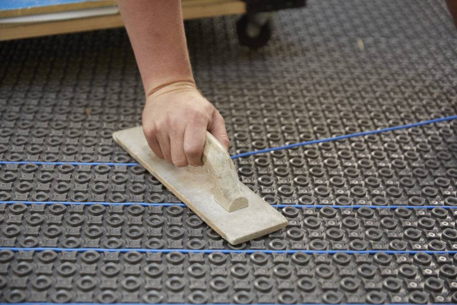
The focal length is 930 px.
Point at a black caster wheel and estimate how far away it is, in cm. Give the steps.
Location: (254, 30)
Edges: (239, 42), (269, 17)
Span in pixels = sqrt((269 - 239)^2 + (42 - 17)^2) = 39 px
True span ≈ 7.2 cm
Depth = focal length * true span / span in pixels = 930 * 7.2 / 39 = 171.7 cm
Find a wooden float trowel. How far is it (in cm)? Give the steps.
Location: (209, 189)
Edges: (115, 131), (274, 230)
Span in pixels = sqrt((274 - 115)^2 + (230 - 131)^2) = 187 px
True span ≈ 24.4 cm
Depth = focal length * true span / span in pixels = 930 * 24.4 / 187 = 121.3 cm
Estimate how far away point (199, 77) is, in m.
1.600
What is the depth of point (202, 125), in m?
1.213
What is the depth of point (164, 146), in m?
1.253
